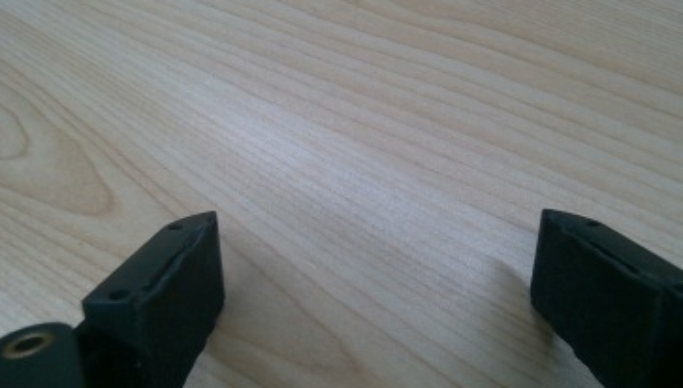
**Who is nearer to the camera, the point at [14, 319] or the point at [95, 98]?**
the point at [14, 319]

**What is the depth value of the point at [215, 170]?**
around 0.123 m

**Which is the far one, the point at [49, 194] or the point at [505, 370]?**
the point at [49, 194]

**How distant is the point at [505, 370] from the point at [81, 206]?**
around 0.121 m

